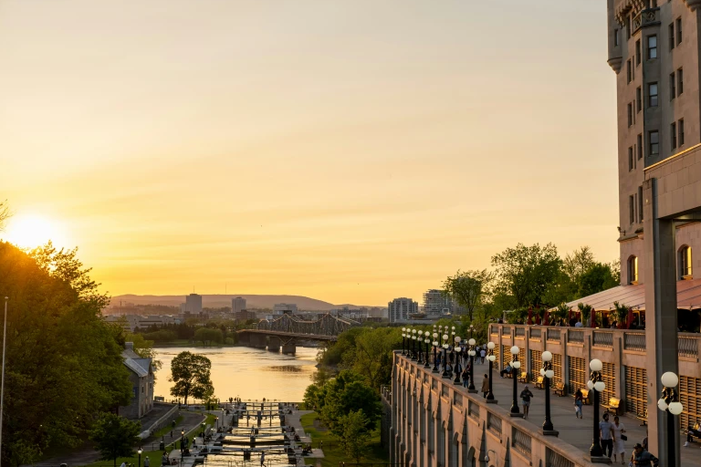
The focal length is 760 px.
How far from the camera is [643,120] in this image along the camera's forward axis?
5359 centimetres

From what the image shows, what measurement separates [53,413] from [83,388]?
2657 mm

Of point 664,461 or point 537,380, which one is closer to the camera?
point 664,461

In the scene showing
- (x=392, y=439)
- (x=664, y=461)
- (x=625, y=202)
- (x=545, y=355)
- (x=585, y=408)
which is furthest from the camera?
(x=392, y=439)

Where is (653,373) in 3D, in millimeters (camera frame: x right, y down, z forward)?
(8939, 4126, 22365)

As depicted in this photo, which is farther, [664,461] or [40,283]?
[40,283]

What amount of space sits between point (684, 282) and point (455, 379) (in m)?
14.3

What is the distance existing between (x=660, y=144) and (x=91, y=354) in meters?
46.4

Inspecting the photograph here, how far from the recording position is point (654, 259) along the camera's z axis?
22452 millimetres

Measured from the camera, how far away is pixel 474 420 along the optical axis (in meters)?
34.1

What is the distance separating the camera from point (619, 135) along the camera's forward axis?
5990cm

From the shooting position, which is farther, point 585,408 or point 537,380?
point 537,380

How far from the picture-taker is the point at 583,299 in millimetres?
55456

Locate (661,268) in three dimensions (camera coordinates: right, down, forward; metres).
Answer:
(9.12, 1.03, 22.28)

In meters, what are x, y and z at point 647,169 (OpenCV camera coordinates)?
(9.22, -2.00, 23.58)

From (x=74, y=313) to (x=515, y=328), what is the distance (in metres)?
32.8

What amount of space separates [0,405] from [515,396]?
36571mm

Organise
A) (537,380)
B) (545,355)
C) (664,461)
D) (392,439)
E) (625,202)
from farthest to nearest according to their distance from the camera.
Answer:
(392,439), (625,202), (537,380), (545,355), (664,461)

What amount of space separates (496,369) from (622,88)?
81.5ft

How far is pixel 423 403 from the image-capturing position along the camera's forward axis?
5498 cm

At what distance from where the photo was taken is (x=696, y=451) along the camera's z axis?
25144 mm

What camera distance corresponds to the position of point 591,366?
2013cm

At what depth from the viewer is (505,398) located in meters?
41.1
